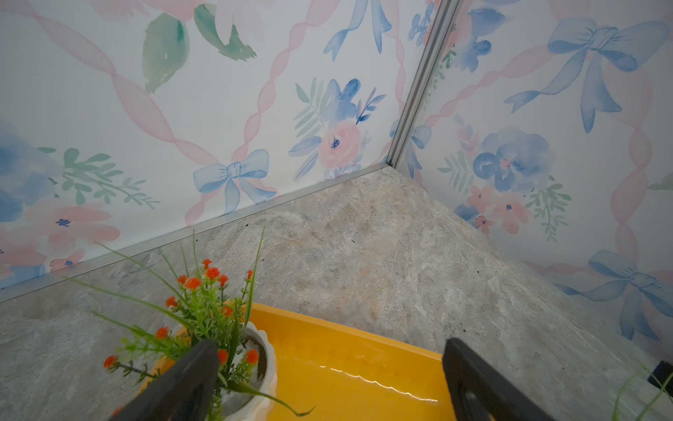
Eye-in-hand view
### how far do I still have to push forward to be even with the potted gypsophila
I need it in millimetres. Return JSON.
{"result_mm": 72}

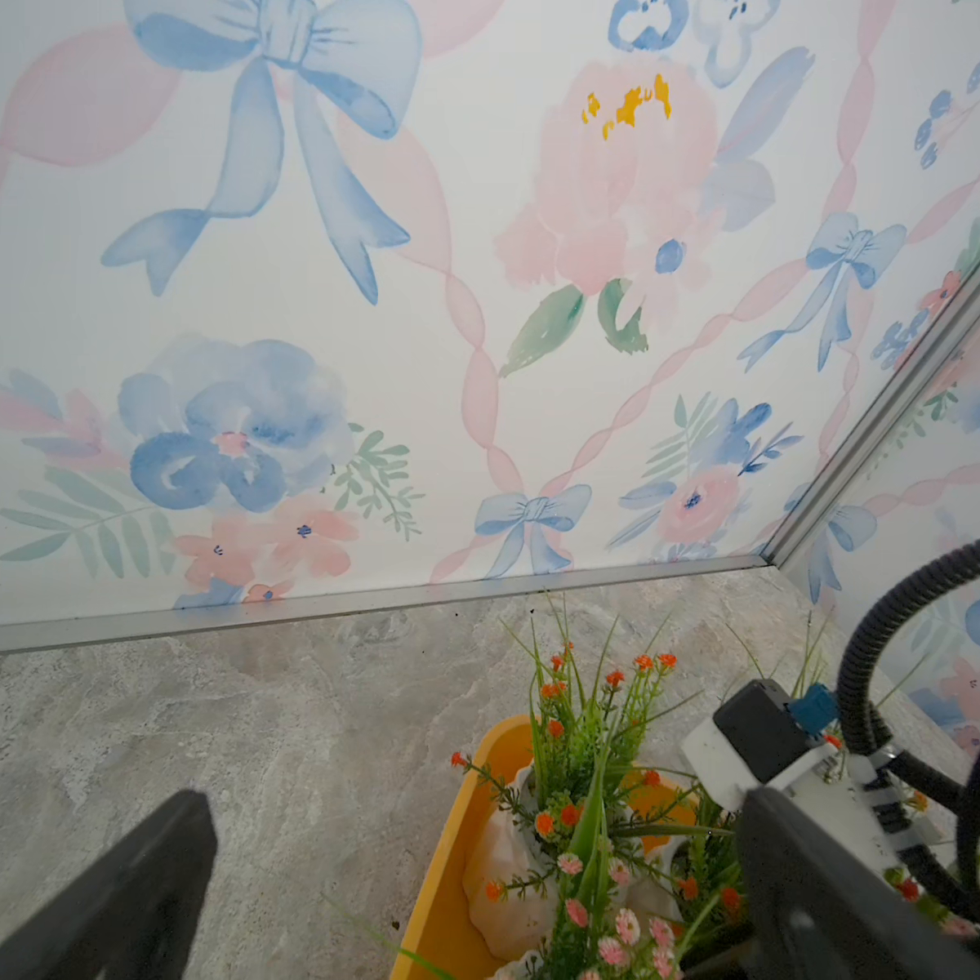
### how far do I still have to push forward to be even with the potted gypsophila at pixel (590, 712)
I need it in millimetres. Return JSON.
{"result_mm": 156}

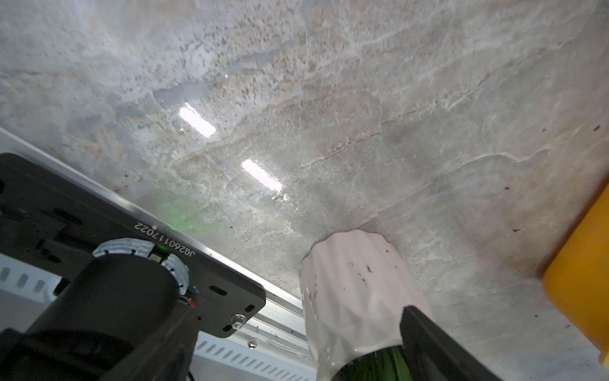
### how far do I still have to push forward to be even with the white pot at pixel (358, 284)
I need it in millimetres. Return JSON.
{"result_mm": 37}

